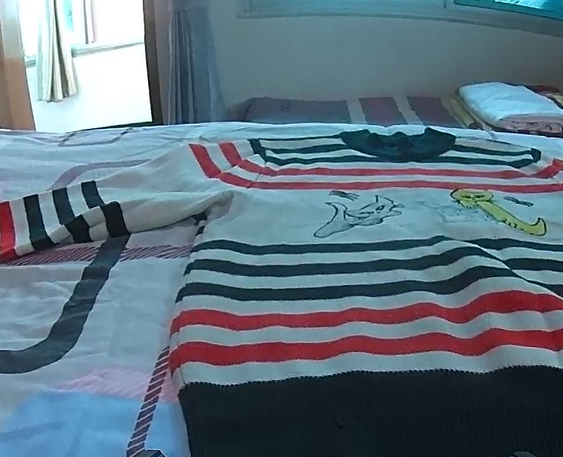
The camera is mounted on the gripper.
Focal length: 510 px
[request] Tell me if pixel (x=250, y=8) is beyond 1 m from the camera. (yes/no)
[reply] yes
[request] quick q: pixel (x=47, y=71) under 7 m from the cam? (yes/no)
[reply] yes
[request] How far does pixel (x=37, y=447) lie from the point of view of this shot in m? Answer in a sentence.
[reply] That's 0.25 m.
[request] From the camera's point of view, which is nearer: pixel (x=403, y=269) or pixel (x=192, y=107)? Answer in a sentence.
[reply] The closer one is pixel (x=403, y=269).
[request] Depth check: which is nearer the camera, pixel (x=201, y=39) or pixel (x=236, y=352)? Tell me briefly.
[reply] Looks like pixel (x=236, y=352).
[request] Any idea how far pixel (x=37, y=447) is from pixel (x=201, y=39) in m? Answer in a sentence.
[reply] I get 1.89 m.
